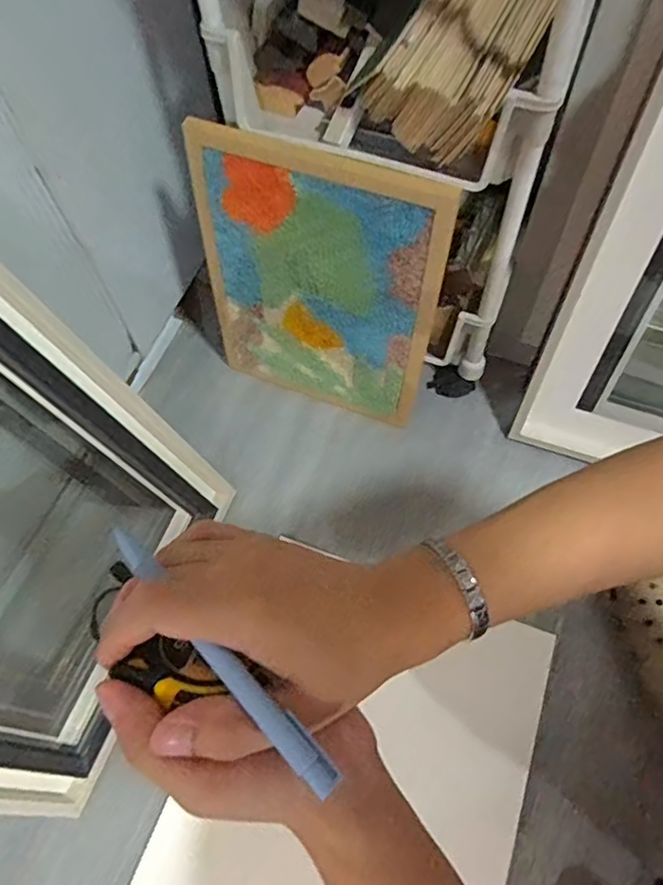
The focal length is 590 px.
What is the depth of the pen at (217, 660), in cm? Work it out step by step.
Edge pixels: (118, 528), (332, 791)
Actual size across the view: about 14.1 cm
Apparent size = sqrt((332 - 118)^2 + (791 - 528)^2) = 339 px
Distance from the camera = focal length * actual size / apparent size = 590 * 14.1 / 339 = 24.5 cm
